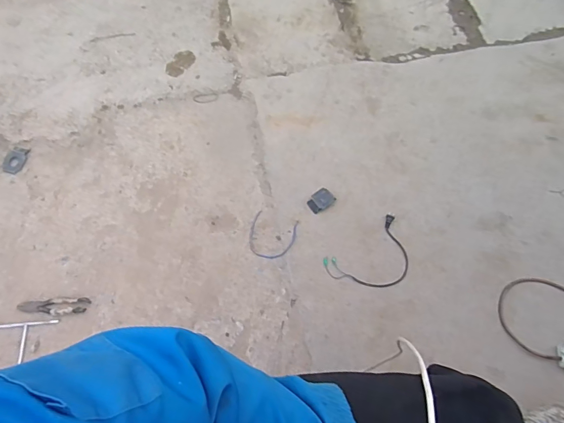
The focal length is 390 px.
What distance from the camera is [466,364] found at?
109.2 centimetres

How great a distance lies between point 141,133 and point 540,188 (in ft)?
4.51

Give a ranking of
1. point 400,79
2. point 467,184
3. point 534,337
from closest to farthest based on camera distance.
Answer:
point 534,337, point 467,184, point 400,79

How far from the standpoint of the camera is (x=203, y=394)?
332mm

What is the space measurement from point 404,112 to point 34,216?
134.0 cm

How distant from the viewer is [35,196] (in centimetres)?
126.1

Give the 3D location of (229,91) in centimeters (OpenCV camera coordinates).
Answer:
(-20.5, -46.6, 150.6)

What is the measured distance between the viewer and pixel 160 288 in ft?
3.70

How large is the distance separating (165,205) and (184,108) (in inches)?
16.23

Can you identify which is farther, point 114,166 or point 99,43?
point 99,43

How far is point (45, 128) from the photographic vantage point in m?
1.39

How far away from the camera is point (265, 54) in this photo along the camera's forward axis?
1.60 meters

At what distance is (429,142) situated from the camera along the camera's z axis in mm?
1393

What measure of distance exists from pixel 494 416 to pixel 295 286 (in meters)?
0.72

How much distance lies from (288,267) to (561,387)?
0.80 m

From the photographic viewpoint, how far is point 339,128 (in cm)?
143.3

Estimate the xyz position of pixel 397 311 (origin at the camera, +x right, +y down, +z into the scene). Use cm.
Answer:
(32.8, 28.5, 113.0)

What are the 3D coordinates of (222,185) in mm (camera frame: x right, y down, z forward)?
(-198, -85, 1285)

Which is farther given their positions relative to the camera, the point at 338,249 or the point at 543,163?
the point at 543,163

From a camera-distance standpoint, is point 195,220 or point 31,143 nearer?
point 195,220

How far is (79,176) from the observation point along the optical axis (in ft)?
4.23

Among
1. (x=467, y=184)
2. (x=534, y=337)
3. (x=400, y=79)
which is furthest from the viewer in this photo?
(x=400, y=79)

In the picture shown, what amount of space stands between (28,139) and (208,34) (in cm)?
82.5
